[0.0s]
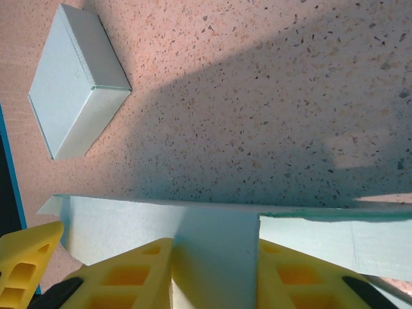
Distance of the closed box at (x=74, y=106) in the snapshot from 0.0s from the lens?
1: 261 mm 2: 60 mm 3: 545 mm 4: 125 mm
1
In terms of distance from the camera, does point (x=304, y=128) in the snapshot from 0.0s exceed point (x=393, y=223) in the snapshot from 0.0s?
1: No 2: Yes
2
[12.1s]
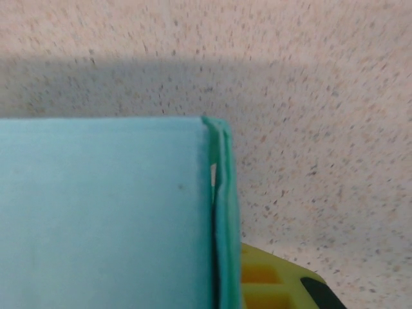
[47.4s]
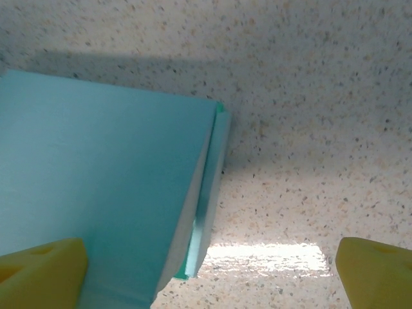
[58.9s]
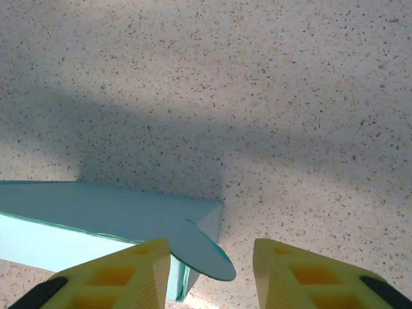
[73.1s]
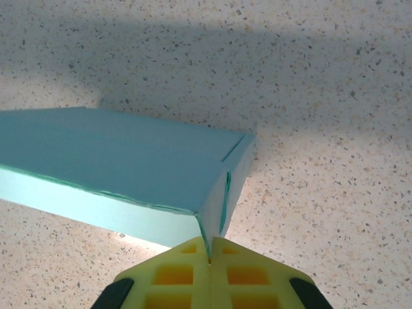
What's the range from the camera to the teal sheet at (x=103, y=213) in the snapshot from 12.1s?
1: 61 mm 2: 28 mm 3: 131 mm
1
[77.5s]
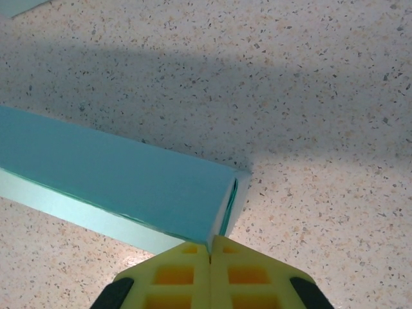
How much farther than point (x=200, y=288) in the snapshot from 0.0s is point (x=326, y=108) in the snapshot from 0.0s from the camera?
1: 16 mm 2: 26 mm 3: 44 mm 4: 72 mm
4
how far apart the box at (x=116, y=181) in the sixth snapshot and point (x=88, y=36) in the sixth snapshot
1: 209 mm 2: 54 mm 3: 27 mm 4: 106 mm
1
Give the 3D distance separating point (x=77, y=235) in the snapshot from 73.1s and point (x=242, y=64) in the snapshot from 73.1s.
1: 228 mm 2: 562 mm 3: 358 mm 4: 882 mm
1
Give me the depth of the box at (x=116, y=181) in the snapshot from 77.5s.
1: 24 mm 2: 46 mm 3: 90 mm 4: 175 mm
3
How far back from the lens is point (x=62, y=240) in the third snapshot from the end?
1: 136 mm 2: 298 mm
1
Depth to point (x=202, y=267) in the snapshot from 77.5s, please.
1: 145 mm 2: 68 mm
2
